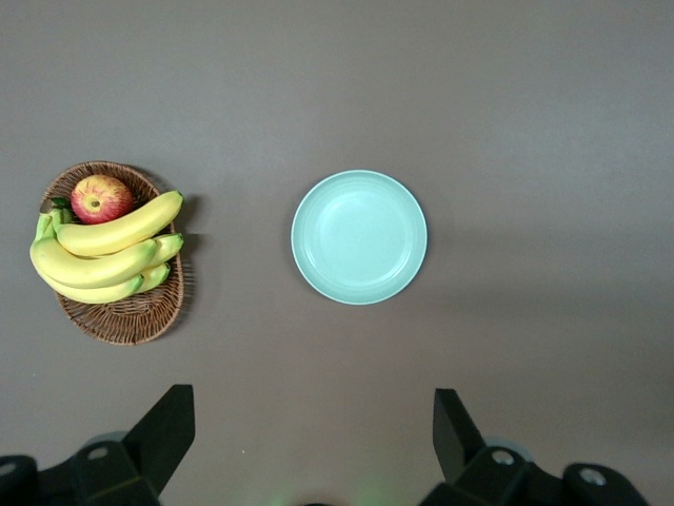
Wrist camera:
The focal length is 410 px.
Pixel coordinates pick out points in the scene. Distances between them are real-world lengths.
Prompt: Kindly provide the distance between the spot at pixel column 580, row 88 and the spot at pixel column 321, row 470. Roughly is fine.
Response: 0.72 m.

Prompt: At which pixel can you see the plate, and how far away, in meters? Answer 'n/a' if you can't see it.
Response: column 359, row 238, 0.62 m

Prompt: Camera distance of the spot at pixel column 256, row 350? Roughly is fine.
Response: 0.66 m.

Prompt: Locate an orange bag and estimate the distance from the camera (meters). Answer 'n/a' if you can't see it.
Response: n/a

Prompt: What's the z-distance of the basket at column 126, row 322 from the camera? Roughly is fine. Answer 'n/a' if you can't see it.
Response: 0.64 m.

